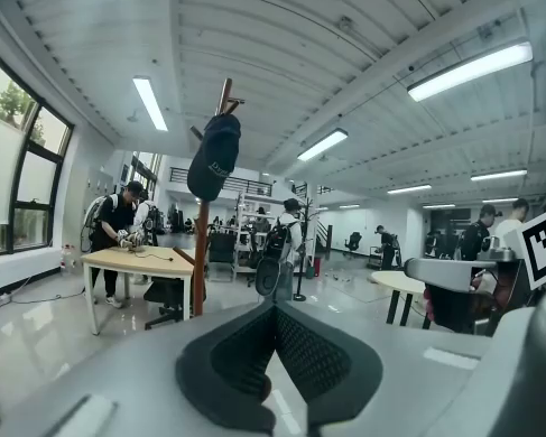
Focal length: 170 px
Prompt: Guess how far the point at column 368, row 226 is from the lens.
Response: 5.30 metres

Prompt: How far does the point at column 392, row 131 sit from the cap at column 213, row 156?
Response: 2.96 metres

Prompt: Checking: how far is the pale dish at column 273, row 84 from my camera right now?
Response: not in frame

